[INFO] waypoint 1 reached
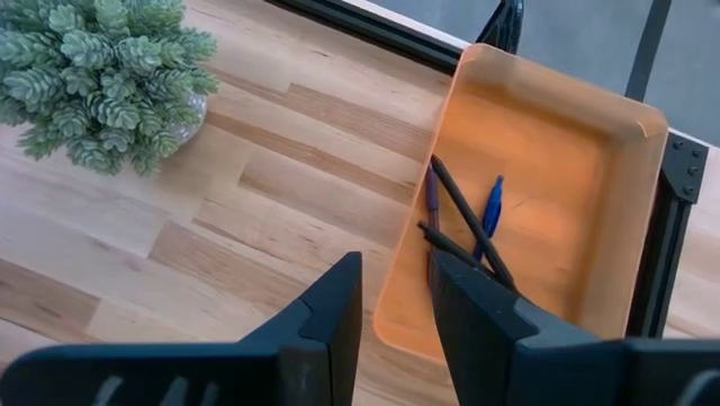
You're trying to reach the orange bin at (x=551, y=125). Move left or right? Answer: Looks like right.
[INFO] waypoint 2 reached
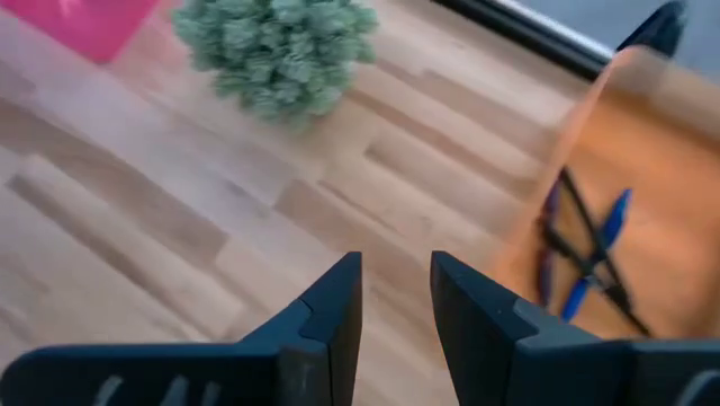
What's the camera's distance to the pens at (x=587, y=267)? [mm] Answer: It's 310 millimeters away.
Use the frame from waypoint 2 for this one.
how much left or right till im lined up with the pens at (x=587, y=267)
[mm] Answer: Roughly 177 millimeters right.
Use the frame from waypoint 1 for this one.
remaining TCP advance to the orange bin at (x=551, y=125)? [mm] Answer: Around 277 millimeters to go.
